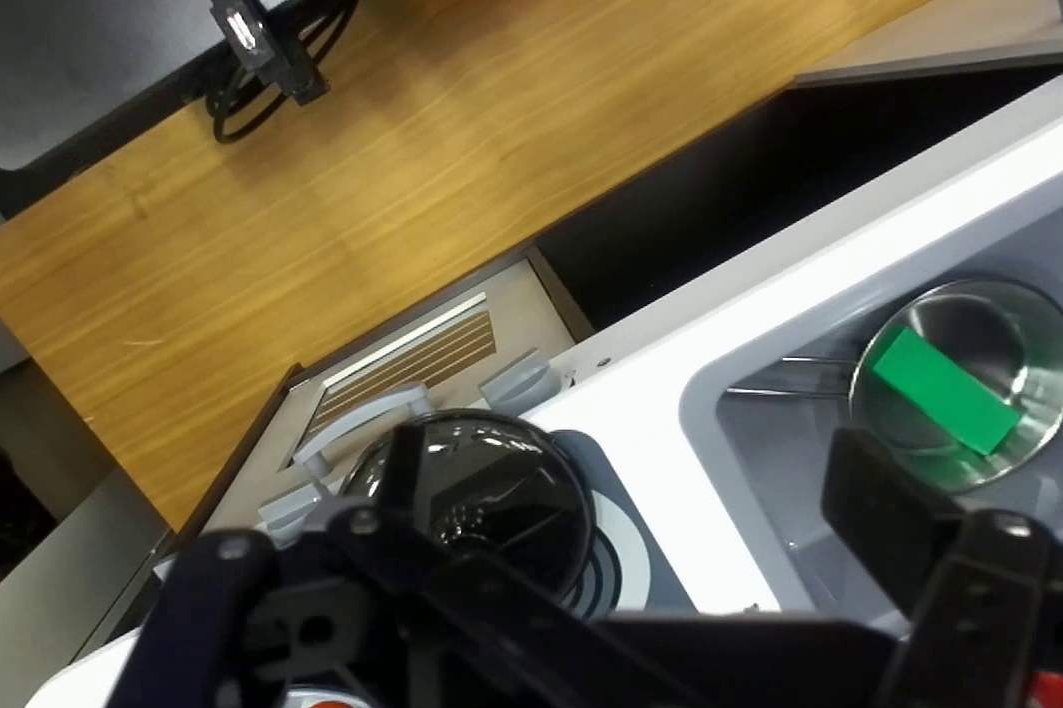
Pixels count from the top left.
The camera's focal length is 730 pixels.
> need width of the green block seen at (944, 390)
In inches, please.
It's about 1.2 in across.
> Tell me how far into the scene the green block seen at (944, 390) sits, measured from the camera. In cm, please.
That's 39.4 cm.
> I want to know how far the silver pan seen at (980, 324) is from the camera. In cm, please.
The depth is 39.7 cm.
